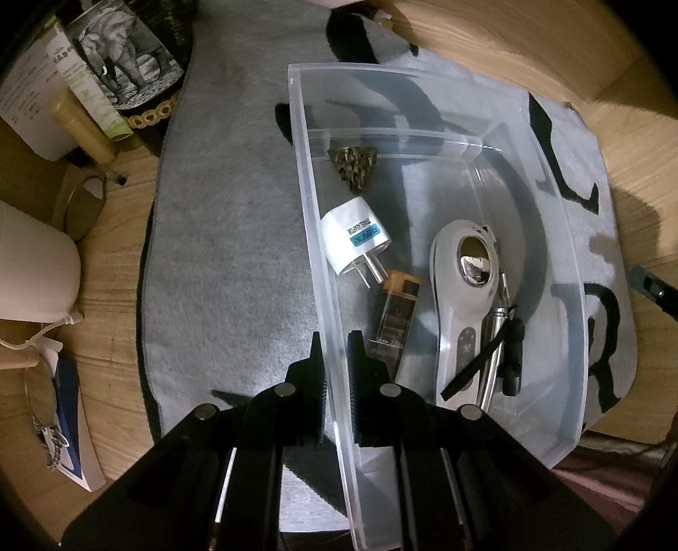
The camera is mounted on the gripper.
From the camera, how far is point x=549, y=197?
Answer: Estimated at 0.122m.
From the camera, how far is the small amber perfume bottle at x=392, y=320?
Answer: Estimated at 0.151m.
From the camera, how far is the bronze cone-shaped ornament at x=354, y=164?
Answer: Estimated at 0.155m.
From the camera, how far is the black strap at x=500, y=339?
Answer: Estimated at 0.150m.
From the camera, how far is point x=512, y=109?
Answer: Estimated at 0.127m.
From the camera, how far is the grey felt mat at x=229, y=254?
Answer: Estimated at 0.157m.
